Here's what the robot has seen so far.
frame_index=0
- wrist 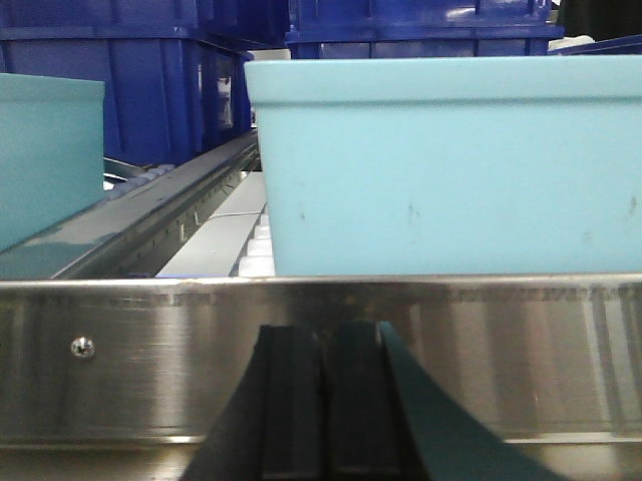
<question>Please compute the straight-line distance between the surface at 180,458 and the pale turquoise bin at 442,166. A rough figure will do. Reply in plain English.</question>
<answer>The Euclidean distance from the surface at 180,458 to the pale turquoise bin at 442,166 measures 18 cm.</answer>
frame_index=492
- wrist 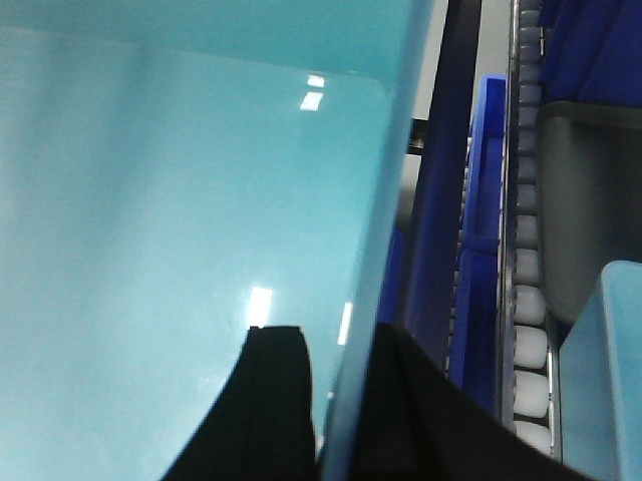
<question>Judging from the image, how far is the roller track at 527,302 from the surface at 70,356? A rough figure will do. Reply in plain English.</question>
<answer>Straight-line distance, the roller track at 527,302 to the surface at 70,356: 35 cm.</answer>
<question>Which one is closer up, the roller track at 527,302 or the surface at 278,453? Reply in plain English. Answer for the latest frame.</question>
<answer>Checking the roller track at 527,302 against the surface at 278,453, the one with less depth is the surface at 278,453.</answer>
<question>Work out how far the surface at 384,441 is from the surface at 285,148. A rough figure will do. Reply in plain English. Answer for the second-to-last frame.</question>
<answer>The actual distance between the surface at 384,441 and the surface at 285,148 is close to 17 cm.</answer>
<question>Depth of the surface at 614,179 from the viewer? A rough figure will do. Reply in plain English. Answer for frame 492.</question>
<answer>The estimated depth of the surface at 614,179 from the camera is 48 cm.</answer>
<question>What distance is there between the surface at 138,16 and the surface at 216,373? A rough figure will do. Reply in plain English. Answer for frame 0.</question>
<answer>The distance from the surface at 138,16 to the surface at 216,373 is 53 cm.</answer>
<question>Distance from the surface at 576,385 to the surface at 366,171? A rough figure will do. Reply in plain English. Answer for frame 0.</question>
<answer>The surface at 366,171 and the surface at 576,385 are 13 cm apart.</answer>
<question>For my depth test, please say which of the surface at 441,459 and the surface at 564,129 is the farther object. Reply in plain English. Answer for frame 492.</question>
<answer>Seen from the camera, of the surface at 441,459 and the surface at 564,129 the further one is the surface at 564,129.</answer>
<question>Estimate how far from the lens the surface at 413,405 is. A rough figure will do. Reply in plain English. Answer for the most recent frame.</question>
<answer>The depth at the surface at 413,405 is 8 cm.</answer>
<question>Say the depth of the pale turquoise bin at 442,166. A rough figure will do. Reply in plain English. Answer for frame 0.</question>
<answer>The depth of the pale turquoise bin at 442,166 is 23 cm.</answer>
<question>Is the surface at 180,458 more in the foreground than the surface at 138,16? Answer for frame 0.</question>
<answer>Yes</answer>
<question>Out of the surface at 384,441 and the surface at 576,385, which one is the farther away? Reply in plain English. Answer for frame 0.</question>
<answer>In terms of distance to the camera, between the surface at 384,441 and the surface at 576,385 the larger belongs to the surface at 576,385.</answer>
